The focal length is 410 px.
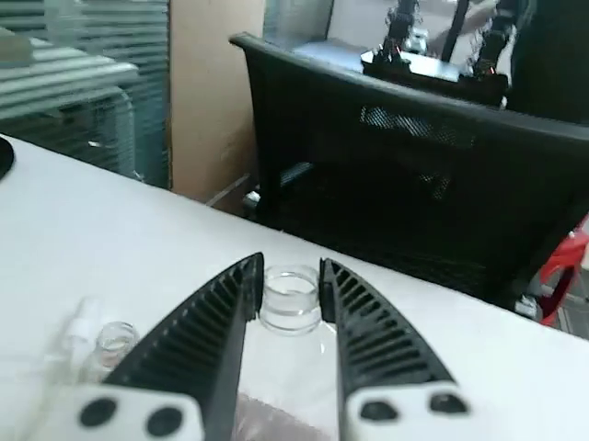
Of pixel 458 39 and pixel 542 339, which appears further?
pixel 458 39

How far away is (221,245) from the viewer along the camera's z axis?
503 mm

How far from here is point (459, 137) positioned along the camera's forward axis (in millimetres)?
457

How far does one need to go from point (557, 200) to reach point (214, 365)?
49.2cm

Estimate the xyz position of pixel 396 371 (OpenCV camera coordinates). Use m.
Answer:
(0.020, 0.032, 0.089)

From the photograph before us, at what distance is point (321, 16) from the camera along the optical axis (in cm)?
189.4

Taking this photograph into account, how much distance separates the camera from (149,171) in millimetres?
1256

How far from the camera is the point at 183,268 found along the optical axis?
0.453m

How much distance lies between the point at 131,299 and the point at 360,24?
194.7cm

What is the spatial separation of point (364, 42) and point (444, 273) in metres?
1.711

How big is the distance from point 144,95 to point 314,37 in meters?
1.014

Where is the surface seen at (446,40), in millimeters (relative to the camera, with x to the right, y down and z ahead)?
(453, -564, 1304)

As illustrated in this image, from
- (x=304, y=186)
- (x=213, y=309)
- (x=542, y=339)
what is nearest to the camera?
(x=213, y=309)

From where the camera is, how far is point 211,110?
4.278ft

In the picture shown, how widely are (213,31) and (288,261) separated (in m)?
0.976

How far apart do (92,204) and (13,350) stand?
25.2 centimetres

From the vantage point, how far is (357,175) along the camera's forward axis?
0.553 m

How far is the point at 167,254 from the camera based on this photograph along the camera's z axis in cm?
47.2

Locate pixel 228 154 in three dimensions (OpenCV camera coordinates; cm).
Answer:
(-25.6, -23.1, 144.9)

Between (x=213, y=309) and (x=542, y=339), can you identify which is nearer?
(x=213, y=309)

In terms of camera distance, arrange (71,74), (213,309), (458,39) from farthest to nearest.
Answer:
1. (458,39)
2. (71,74)
3. (213,309)

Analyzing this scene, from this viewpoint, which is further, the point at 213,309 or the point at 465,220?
the point at 465,220

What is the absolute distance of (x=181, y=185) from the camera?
1.269m
